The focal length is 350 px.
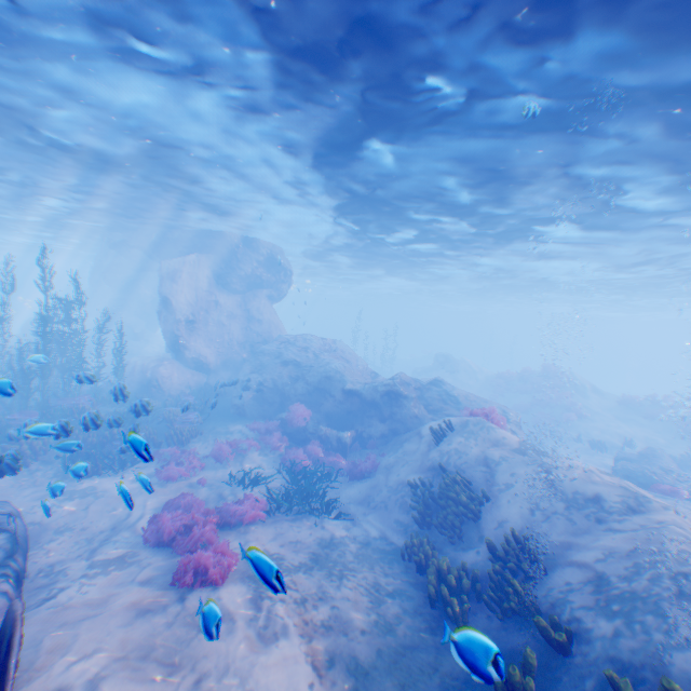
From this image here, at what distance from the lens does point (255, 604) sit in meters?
6.46

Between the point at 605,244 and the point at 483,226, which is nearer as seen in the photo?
the point at 483,226

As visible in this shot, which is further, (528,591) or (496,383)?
(496,383)

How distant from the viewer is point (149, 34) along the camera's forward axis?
26.2 feet

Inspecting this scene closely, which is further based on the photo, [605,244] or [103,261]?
[103,261]

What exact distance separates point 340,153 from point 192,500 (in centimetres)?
1314

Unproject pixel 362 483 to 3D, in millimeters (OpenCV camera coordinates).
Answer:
(665, 5469, 13727)

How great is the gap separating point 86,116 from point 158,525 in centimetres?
1337

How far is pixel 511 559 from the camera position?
24.9 feet

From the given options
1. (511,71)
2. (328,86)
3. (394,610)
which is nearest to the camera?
(394,610)

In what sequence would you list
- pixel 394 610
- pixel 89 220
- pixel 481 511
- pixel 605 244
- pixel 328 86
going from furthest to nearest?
pixel 89 220, pixel 605 244, pixel 481 511, pixel 328 86, pixel 394 610

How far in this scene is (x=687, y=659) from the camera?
4.50 metres

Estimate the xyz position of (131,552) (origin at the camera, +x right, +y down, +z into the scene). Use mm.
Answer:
(-5326, 5138, 8586)

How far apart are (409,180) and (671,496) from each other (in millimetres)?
16908

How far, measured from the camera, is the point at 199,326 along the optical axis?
934 inches

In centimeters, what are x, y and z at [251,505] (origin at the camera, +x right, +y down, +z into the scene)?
(-304, 516, 1112)

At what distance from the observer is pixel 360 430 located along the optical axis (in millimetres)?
17031

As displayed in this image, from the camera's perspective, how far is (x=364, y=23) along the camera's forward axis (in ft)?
23.6

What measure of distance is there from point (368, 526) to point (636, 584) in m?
7.13

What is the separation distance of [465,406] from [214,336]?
17334 millimetres

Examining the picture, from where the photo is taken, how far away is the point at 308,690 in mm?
4879

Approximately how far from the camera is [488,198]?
50.9 feet

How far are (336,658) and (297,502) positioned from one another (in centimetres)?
644
